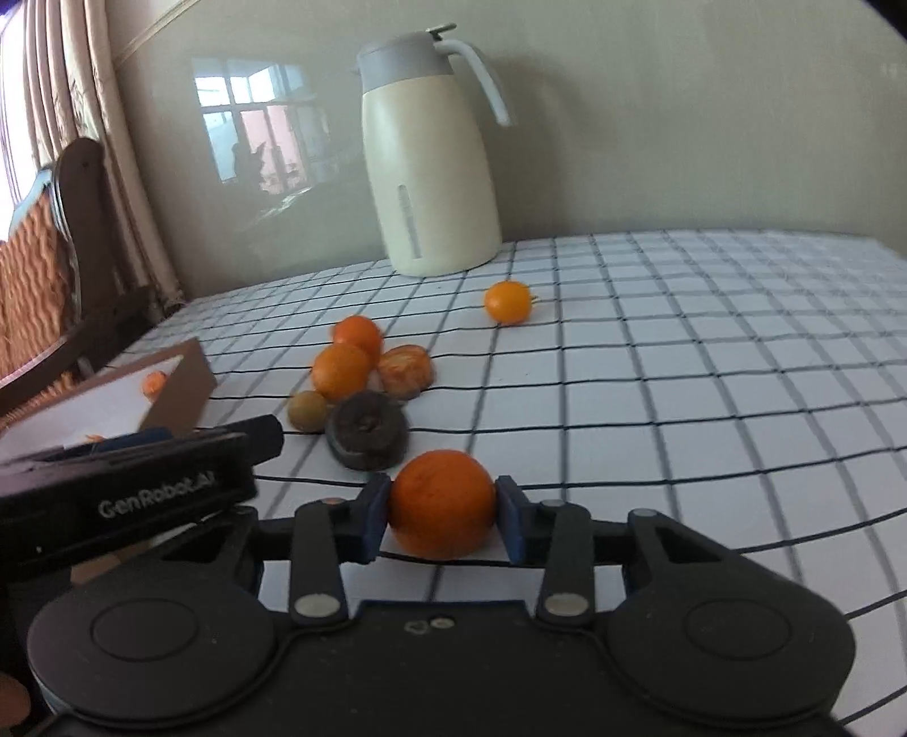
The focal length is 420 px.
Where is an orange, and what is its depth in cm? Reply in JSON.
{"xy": [442, 495], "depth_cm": 11.9}
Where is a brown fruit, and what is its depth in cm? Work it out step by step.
Position in the image: (404, 369)
Opposite edges: (381, 380), (432, 363)
Span in pixels = √((432 - 381)² + (380 - 363)²) = 54 px
Physical span ≈ 3.3 cm
Distance from the camera = focal length × physical span / span in pixels = 420 × 3.3 / 54 = 25.7 cm
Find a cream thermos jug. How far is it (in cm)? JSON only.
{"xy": [429, 177], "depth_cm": 38.3}
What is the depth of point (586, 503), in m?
0.164
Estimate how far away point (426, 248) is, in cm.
42.1
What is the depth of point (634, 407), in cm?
20.7
